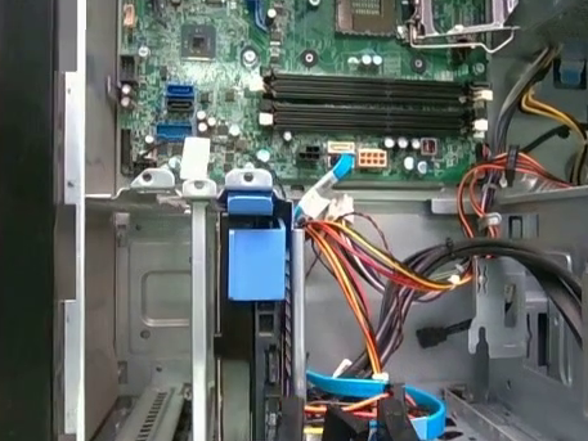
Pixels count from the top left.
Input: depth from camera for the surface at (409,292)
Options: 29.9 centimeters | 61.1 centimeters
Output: 29.9 centimeters
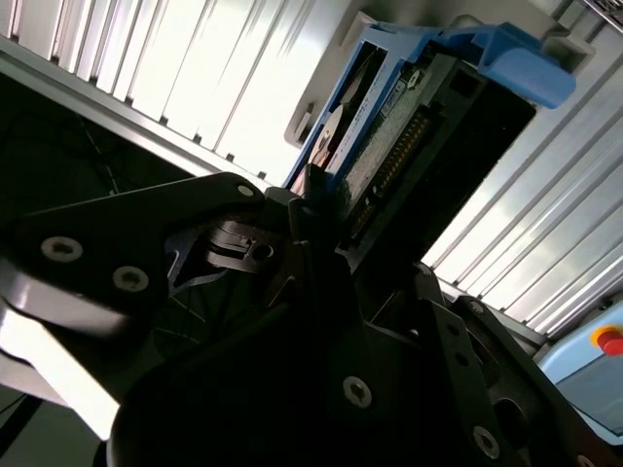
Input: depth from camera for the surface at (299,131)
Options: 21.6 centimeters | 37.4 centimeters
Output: 37.4 centimeters
